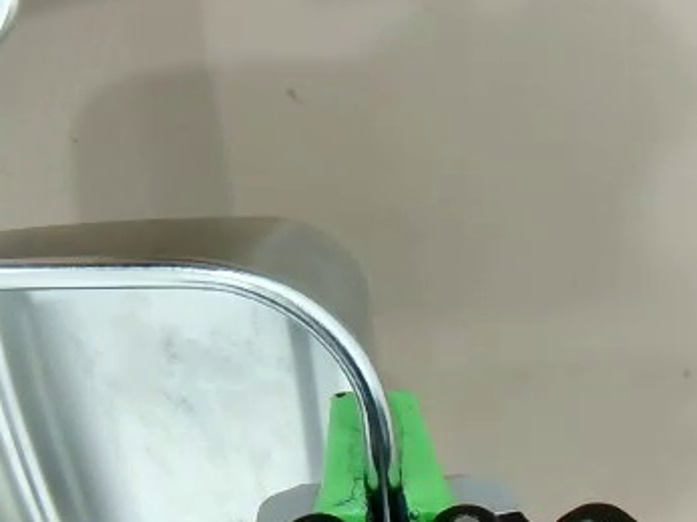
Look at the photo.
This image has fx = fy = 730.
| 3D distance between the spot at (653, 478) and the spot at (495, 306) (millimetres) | 104 |
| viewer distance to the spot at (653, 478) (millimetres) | 272 |
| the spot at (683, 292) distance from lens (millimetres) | 247 |
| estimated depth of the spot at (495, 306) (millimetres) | 258 |
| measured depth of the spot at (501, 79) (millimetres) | 234 |
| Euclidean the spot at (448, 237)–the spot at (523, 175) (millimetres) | 34 |
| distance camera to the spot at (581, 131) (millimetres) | 235 |
